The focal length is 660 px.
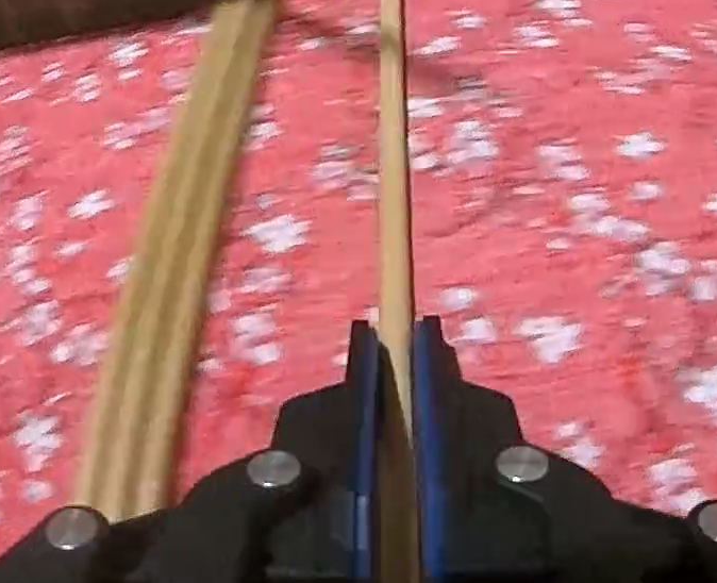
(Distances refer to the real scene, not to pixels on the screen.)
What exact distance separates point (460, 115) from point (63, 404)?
0.12 metres

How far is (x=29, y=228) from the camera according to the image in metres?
0.17

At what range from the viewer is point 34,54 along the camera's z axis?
0.699 ft

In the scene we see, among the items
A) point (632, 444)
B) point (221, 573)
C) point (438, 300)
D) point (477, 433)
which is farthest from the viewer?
point (438, 300)

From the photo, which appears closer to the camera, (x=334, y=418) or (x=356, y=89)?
(x=334, y=418)

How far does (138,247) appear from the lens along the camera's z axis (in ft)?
0.51

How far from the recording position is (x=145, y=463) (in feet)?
0.42

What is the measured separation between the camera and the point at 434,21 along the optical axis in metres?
0.19

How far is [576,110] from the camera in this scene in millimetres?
162

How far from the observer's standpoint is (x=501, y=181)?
0.503 feet

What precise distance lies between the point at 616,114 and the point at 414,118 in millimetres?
55

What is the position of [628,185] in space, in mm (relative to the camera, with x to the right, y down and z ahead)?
(65, -24, 147)

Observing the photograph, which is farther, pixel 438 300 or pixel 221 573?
pixel 438 300

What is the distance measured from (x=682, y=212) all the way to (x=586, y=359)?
0.151 feet

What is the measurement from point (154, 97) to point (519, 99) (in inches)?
4.29

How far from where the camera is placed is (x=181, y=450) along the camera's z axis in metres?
0.13

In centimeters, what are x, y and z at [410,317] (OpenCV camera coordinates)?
(1.1, 0.5, 13.5)

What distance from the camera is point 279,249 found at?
0.15 metres

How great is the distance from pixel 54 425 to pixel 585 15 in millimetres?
189

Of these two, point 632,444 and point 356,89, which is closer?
point 632,444

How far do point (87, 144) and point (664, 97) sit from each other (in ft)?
0.55

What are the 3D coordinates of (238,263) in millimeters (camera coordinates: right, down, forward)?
(-28, -6, 152)

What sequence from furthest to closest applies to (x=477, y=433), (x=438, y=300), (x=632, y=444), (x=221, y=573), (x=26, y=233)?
(x=26, y=233) → (x=438, y=300) → (x=632, y=444) → (x=477, y=433) → (x=221, y=573)
